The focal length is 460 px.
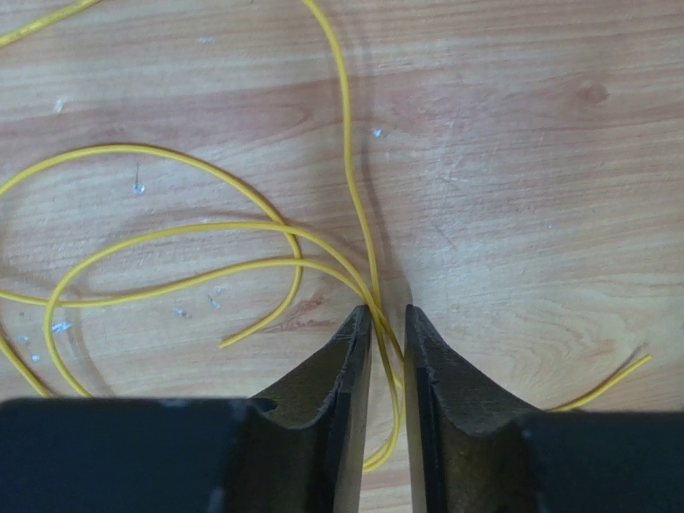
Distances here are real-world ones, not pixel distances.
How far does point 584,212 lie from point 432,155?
0.177 ft

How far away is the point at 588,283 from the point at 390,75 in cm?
9.5

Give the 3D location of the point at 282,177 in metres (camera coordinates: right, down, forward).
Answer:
(-0.017, -0.023, 0.136)

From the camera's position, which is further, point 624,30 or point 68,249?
point 68,249

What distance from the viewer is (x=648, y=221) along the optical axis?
142 millimetres

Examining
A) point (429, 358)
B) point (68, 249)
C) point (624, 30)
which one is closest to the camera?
point (429, 358)

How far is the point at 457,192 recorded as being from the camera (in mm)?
138

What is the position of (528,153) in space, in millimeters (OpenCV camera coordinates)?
(56, -31, 134)

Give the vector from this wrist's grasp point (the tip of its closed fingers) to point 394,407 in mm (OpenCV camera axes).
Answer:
(4, 35, 18)

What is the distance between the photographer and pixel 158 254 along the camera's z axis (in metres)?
0.14

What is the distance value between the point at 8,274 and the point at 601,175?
0.18m

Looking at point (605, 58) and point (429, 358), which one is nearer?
point (429, 358)

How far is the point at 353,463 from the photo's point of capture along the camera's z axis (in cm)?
8.2

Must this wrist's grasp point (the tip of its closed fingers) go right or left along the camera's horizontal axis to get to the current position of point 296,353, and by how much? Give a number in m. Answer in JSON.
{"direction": "left", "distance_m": 0.030}

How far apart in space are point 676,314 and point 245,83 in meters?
0.16

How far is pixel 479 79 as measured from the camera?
12.6 centimetres

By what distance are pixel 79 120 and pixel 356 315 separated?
9.1 centimetres

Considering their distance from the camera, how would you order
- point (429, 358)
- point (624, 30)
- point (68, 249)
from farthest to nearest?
point (68, 249), point (624, 30), point (429, 358)

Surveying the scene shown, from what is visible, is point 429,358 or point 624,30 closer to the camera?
point 429,358

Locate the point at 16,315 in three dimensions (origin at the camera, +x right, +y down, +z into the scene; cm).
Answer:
(-9.8, 1.8, 15.0)

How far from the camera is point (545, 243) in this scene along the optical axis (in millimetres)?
144

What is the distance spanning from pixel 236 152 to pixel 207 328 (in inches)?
2.26

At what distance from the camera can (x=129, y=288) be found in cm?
14.8

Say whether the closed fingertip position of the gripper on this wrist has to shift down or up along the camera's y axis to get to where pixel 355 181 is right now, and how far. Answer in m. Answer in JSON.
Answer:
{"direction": "up", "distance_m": 0.042}

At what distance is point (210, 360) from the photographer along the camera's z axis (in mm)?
158

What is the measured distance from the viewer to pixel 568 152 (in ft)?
0.44

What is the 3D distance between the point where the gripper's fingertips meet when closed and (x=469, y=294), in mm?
29
